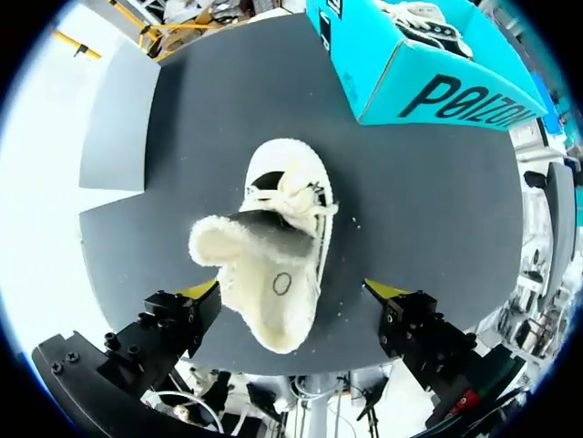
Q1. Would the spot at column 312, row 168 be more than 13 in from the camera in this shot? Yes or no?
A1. no

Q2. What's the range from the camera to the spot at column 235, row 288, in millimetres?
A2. 157 mm

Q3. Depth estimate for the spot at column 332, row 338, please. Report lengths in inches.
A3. 9.7 in

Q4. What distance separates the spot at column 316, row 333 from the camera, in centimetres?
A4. 24.8 cm

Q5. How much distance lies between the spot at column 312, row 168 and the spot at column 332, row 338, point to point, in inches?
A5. 9.6 in

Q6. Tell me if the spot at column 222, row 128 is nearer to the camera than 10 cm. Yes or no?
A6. no

